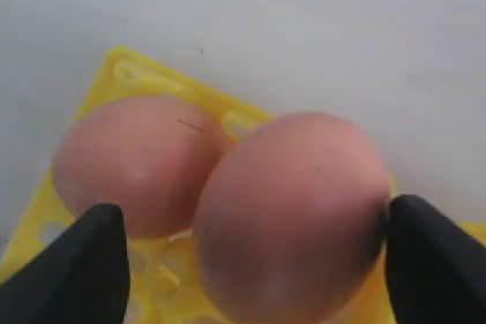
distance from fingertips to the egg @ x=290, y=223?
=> Approx. 1.0 cm.
